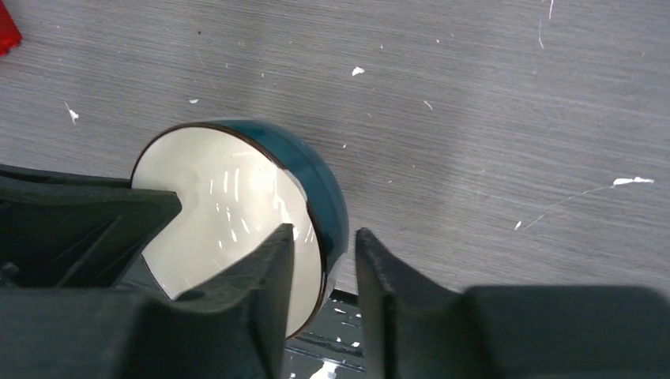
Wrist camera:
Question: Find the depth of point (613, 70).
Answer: 0.257m

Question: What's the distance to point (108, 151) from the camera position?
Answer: 0.330m

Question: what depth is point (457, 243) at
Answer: 0.290m

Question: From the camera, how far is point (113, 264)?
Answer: 0.160m

